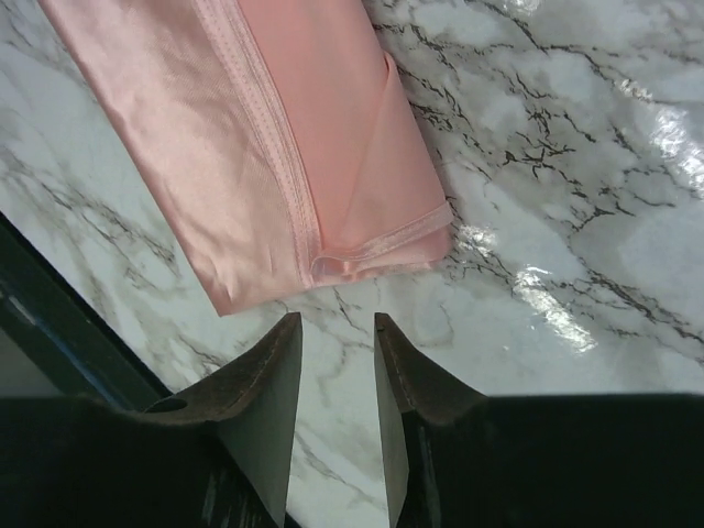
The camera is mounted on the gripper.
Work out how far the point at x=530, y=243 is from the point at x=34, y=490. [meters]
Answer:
0.188
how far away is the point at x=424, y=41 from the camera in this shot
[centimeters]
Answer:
17.4
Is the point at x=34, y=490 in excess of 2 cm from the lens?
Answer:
yes
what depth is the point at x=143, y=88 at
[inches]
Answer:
9.3
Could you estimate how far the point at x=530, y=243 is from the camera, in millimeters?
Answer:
188
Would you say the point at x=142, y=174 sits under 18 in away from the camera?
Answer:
yes
